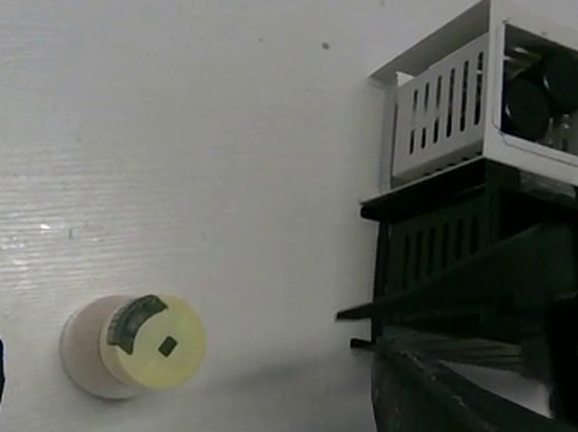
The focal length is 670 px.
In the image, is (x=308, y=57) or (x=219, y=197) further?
(x=308, y=57)

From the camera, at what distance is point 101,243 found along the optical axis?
16.69 inches

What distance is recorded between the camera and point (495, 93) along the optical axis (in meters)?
0.430

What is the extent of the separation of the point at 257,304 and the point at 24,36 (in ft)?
0.776

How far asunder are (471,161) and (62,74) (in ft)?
0.870

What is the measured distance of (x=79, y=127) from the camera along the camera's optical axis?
43.4cm

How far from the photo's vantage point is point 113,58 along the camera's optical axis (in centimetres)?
45.6

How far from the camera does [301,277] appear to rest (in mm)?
490

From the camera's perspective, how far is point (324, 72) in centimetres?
53.8

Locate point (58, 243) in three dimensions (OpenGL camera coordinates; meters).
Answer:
(-0.145, -0.017, -0.411)

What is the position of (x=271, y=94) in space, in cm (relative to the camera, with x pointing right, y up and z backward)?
(-1.5, 8.9, -51.1)

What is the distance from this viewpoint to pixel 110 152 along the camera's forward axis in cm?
44.0

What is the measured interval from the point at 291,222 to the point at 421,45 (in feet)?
0.524

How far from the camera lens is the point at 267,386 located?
18.04 inches

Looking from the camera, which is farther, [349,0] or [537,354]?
[349,0]

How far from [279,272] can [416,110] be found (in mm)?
156

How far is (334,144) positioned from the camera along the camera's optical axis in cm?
52.8

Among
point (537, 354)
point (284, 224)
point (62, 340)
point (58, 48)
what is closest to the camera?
point (537, 354)

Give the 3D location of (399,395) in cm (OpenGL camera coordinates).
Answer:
(2.1, -3.4, -12.8)

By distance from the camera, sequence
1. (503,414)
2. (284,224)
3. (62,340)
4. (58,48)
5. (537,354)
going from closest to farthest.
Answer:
(503,414)
(537,354)
(62,340)
(58,48)
(284,224)

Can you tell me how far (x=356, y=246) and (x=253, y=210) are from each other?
88mm

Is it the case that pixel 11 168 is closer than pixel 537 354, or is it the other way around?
pixel 537 354

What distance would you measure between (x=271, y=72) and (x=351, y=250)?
0.146 metres
